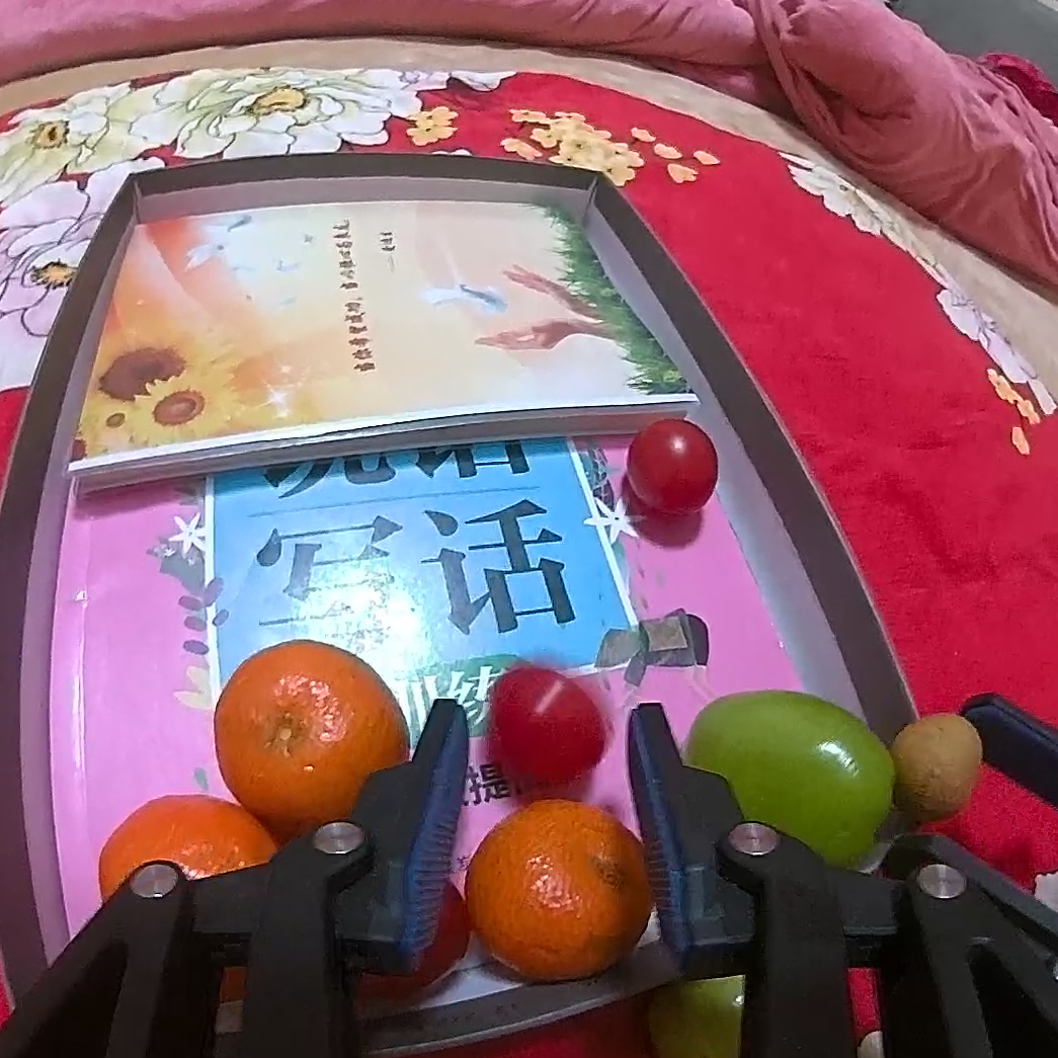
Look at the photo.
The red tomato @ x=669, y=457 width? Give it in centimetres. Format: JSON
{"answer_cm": 2.9}

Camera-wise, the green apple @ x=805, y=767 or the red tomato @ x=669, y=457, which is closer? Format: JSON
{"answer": "green apple"}

